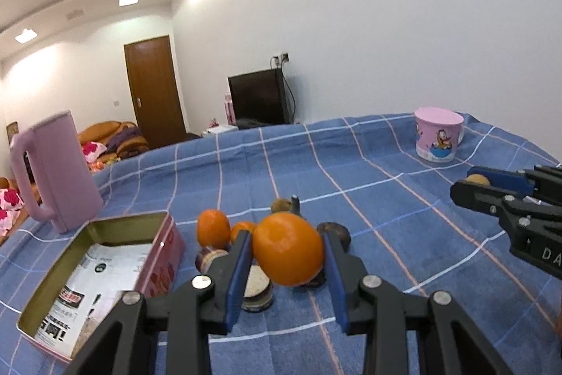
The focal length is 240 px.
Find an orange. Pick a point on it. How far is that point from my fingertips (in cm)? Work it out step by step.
Where the fingertips would meet: pixel (286, 238), depth ≈ 13.1 cm
Orange: pixel (288, 250), depth ≈ 10.4 cm
Forward = object depth − fingertip depth = 10.4 − 13.1 = -2.7 cm
Right of the fingertips ≈ 0.1 cm
Down from the fingertips ≈ -0.1 cm
Distance = √(forward² + right² + down²) = √((-2.7)² + 0.1² + (-0.1)²) = 2.7 cm
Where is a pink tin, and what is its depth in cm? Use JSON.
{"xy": [440, 126], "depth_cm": 35.1}
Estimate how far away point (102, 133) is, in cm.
284.1
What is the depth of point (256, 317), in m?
0.167
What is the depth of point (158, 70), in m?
3.570
